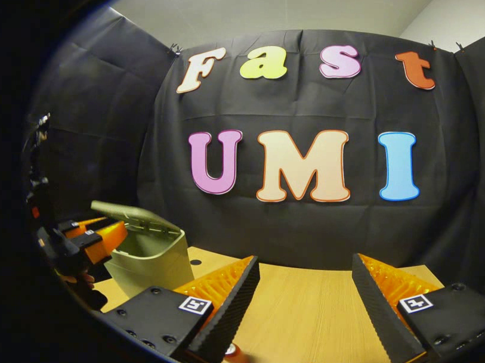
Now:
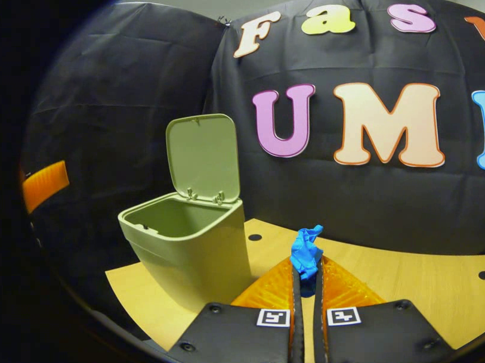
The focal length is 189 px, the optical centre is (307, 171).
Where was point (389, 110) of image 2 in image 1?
[303, 155]
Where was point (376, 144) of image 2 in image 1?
[291, 184]
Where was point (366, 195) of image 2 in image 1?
[285, 225]
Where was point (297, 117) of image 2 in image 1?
[226, 159]
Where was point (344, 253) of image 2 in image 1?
[274, 273]
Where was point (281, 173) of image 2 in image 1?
[213, 207]
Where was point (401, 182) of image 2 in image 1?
[314, 214]
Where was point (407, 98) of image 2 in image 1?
[319, 144]
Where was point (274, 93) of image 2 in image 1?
[207, 136]
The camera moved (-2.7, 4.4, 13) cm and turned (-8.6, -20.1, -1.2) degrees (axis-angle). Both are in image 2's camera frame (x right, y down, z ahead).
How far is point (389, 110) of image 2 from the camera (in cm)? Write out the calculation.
Same point in image 1: (303, 155)
Lens distortion: too large to triangulate
Estimated depth ≈ 52.3 cm
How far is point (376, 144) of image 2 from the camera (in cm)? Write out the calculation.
Same point in image 1: (291, 184)
Lens distortion: too large to triangulate
Estimated depth ≈ 55.2 cm
